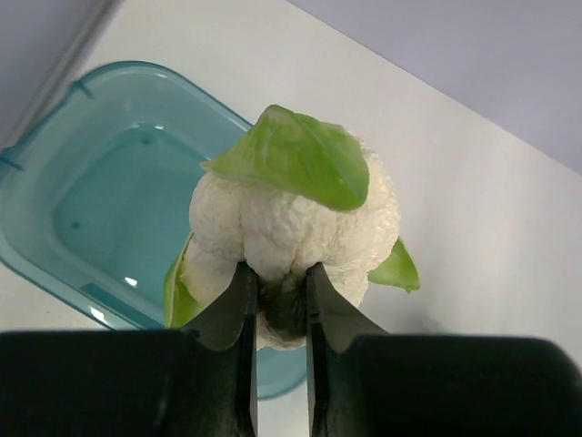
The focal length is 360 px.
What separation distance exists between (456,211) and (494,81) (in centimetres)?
21.2

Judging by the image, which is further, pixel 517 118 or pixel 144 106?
pixel 517 118

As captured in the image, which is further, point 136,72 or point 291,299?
point 136,72

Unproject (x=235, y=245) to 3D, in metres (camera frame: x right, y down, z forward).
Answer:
(-0.021, 0.009, 0.132)

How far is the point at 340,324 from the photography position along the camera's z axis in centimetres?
8.0

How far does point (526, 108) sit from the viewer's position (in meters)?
0.584

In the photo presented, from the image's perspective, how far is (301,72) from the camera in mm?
534

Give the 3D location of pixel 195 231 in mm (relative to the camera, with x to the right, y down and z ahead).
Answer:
(-37, 4, 137)

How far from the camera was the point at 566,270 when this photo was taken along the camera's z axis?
0.642 meters

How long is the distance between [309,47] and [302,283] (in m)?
0.510

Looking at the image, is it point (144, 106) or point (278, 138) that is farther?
point (144, 106)

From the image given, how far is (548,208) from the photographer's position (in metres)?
0.656

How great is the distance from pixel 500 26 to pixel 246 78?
351 mm

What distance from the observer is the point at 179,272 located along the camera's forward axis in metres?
0.153

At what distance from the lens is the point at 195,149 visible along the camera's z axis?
45.7cm

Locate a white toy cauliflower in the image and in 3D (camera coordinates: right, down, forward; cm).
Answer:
[291, 218], at (0.0, -0.1, 11.9)

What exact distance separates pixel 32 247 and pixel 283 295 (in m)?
0.328

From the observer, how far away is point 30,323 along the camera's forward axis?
36.8 centimetres

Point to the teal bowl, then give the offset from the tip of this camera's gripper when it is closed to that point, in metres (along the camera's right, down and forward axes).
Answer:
[100, 182], offset (-0.224, -0.065, 0.265)
